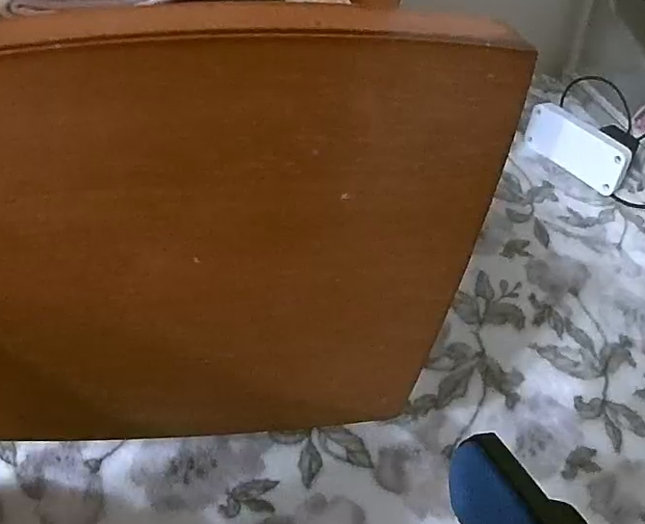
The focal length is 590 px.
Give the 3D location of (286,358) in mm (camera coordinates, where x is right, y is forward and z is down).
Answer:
(-10, 177, 29)

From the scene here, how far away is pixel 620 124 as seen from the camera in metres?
0.686

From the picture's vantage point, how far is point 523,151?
23.83 inches

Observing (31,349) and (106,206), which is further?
(31,349)

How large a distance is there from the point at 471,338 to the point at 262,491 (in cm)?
18.6

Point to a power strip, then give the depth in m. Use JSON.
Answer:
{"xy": [579, 150], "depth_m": 0.570}

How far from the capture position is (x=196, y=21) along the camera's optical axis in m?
0.105

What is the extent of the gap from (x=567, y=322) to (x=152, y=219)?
38.9 centimetres

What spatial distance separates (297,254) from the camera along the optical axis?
14.8 centimetres

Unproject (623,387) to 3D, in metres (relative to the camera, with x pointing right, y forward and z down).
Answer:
(0.231, 0.398, 0.091)

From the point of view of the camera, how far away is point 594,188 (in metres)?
0.572

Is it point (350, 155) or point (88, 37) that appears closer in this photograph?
point (88, 37)

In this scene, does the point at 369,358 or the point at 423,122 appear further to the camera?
the point at 369,358

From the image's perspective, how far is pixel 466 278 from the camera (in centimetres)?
45.6

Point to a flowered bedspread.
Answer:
(526, 449)

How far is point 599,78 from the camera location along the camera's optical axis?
2.542ft

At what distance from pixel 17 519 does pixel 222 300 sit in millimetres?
223

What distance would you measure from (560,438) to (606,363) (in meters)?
0.086

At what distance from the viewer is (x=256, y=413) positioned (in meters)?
0.195
